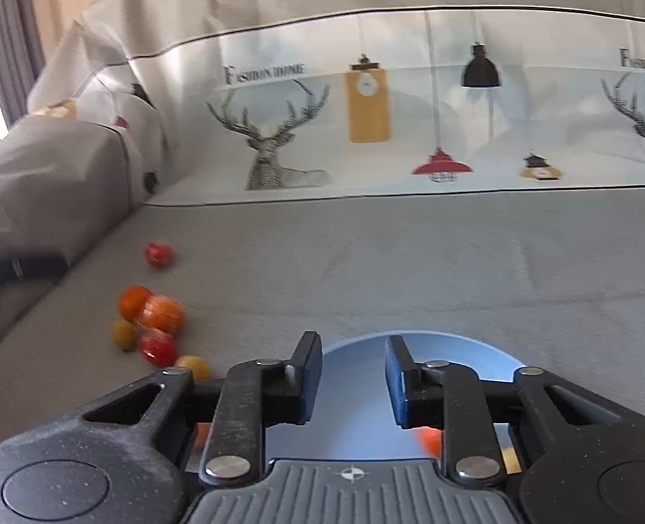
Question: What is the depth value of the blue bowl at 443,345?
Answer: 11.2 in.

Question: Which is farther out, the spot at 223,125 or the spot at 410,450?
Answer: The spot at 223,125.

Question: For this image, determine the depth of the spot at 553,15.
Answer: 18.5 in.

